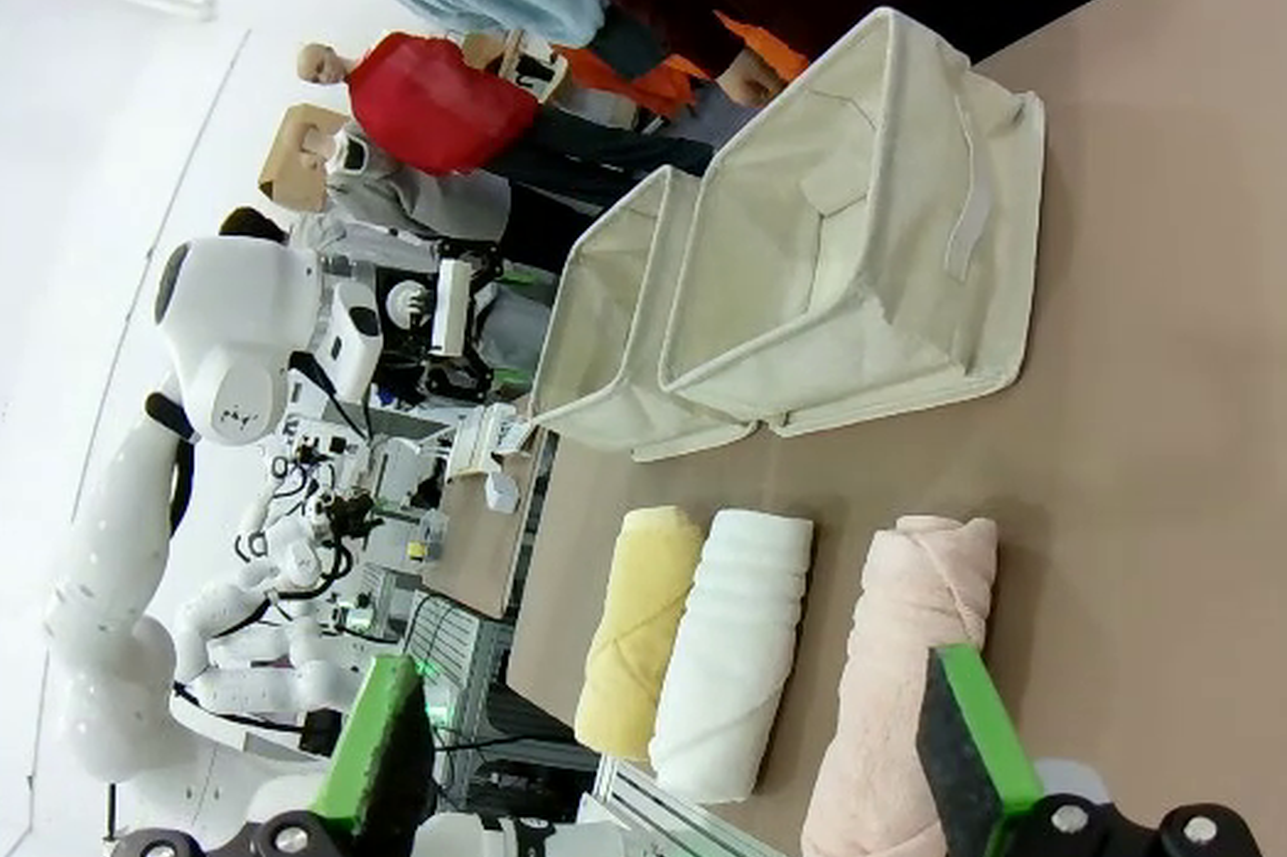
1. Tell me the width of the white towel at (730, 661) in the real world. (Unit: cm)
8.3
2. How long do you think the white towel at (730, 661) is (cm)?
20.8
3. what is distance between the white towel at (730, 661) and the yellow towel at (654, 551)
(Unit: cm)
18.7
